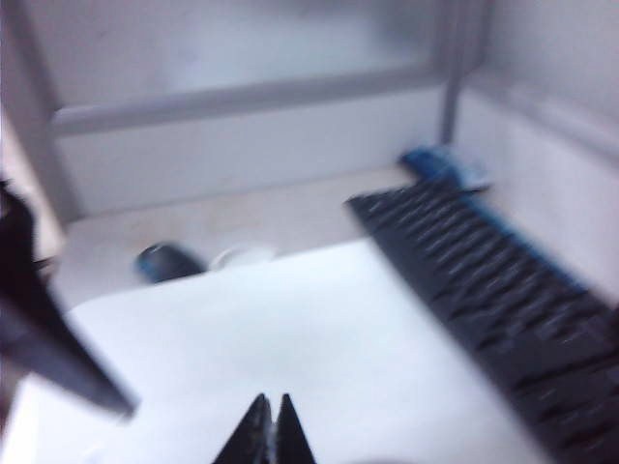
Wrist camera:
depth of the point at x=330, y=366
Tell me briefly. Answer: Depth: 0.348 m.
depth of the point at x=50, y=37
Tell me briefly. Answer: Depth: 0.551 m.
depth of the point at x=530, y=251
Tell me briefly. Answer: Depth: 0.422 m.
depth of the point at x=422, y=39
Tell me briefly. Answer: Depth: 0.675 m.
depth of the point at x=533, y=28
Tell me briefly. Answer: Depth: 0.536 m.
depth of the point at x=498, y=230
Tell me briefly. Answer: Depth: 0.453 m.
